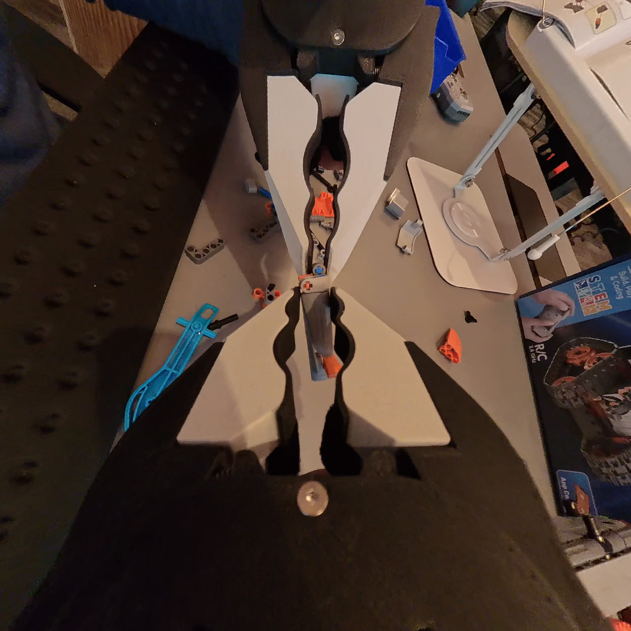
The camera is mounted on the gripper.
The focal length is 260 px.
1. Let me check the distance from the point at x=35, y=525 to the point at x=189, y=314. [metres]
Approximately 0.130 metres.
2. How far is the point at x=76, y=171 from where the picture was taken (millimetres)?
Approximately 186 millimetres.
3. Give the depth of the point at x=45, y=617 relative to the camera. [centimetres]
Approximately 3.9 centimetres.
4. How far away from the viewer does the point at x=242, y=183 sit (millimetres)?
Approximately 266 millimetres.
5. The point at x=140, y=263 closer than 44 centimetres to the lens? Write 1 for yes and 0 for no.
1
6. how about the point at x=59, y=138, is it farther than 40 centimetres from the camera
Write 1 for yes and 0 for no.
0
